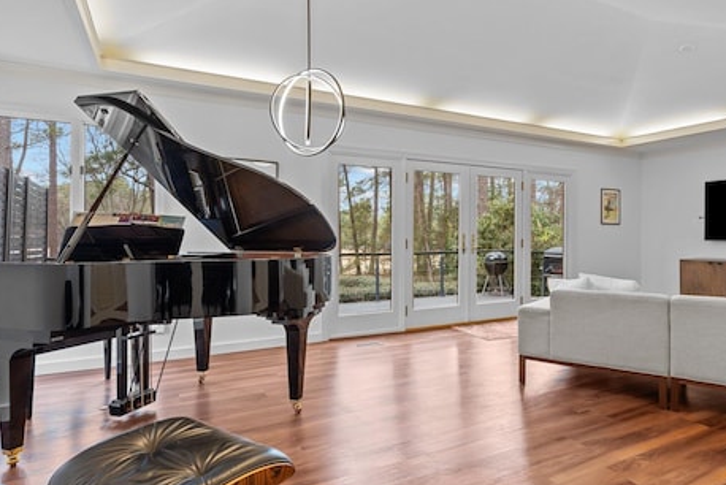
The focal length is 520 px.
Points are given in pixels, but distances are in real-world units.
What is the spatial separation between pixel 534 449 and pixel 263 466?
157 cm

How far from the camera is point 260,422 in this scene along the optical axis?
124 inches

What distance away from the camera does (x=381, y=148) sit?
222 inches

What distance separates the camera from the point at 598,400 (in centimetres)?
331

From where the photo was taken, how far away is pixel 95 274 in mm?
2300

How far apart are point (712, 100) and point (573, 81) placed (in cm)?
162

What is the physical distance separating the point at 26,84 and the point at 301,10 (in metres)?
2.22

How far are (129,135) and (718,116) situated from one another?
629 cm

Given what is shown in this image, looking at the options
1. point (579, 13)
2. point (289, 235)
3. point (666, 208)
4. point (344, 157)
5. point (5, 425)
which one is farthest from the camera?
point (666, 208)

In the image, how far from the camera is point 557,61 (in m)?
5.12

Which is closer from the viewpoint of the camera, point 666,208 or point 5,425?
point 5,425

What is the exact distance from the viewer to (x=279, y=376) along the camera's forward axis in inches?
163

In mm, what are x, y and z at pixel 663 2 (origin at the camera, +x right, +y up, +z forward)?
(2463, 1970, 3954)

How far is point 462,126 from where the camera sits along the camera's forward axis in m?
5.90

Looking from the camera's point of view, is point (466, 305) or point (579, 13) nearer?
point (579, 13)

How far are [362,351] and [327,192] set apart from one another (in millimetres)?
1651

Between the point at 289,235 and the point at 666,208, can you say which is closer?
the point at 289,235

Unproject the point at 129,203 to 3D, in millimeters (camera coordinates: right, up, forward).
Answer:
(-1939, 330, 4590)

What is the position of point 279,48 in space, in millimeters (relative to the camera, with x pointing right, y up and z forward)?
(-692, 1658, 4484)

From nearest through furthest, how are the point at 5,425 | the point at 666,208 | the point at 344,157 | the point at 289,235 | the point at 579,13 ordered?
1. the point at 5,425
2. the point at 289,235
3. the point at 579,13
4. the point at 344,157
5. the point at 666,208

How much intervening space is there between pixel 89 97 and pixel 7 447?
1651 millimetres

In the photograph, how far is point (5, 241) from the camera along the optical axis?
4276 millimetres

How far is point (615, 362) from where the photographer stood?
3.29 m
